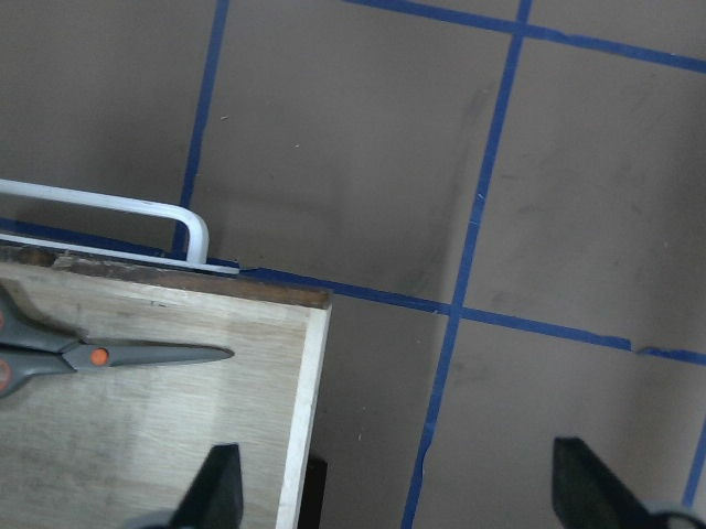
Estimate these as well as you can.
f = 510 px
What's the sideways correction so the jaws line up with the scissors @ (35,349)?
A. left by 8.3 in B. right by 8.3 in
A
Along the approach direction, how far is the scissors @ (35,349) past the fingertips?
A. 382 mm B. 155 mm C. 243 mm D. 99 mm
B
